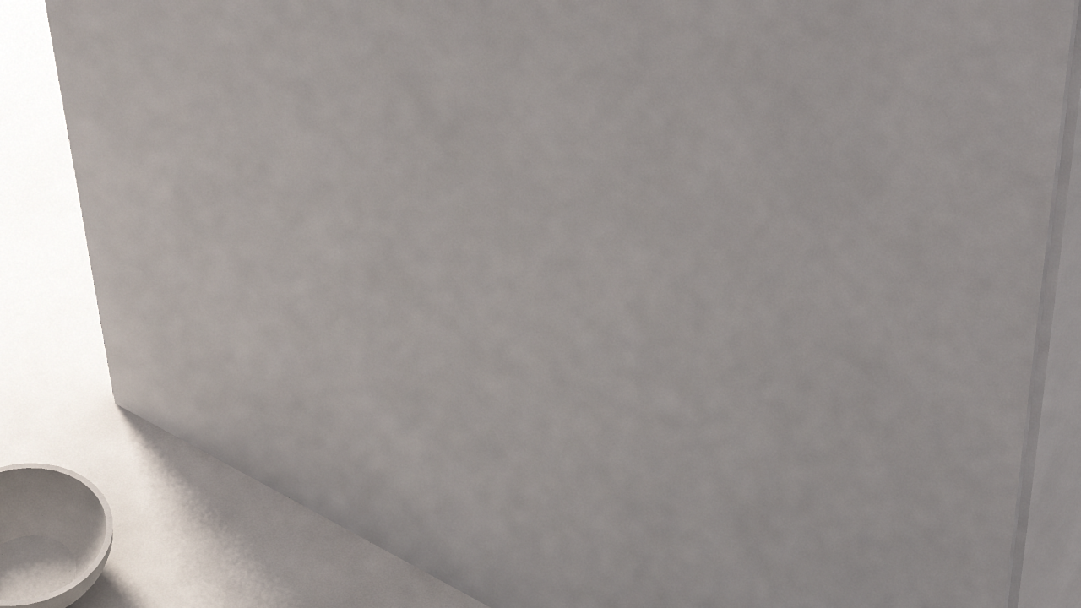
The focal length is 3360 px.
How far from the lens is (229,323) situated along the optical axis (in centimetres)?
152.4

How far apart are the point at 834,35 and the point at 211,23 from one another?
32.6cm

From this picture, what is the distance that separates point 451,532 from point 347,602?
64mm

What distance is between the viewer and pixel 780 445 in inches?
52.31

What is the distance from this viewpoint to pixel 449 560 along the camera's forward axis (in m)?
1.54

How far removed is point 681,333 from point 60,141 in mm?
548

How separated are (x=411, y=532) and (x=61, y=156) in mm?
341

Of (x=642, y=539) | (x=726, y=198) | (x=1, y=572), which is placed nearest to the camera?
(x=726, y=198)

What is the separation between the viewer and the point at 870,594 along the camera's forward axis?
1355mm

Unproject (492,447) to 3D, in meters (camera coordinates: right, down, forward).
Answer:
(-0.021, 0.062, 1.456)

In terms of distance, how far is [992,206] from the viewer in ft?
3.83

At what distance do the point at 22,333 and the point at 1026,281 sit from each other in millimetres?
650

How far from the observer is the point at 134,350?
1592 millimetres

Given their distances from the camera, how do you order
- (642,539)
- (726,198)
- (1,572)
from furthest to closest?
(1,572), (642,539), (726,198)

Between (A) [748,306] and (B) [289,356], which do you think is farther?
(B) [289,356]

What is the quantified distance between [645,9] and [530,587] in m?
0.38

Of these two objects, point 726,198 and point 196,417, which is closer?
point 726,198

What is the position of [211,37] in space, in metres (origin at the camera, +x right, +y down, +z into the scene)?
(-0.136, -0.110, 1.391)

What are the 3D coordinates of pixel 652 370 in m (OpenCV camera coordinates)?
(0.045, 0.027, 1.349)

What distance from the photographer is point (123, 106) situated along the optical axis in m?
1.46

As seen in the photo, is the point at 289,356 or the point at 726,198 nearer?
the point at 726,198

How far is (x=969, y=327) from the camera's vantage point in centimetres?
121.5

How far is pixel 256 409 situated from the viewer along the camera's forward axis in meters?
1.56
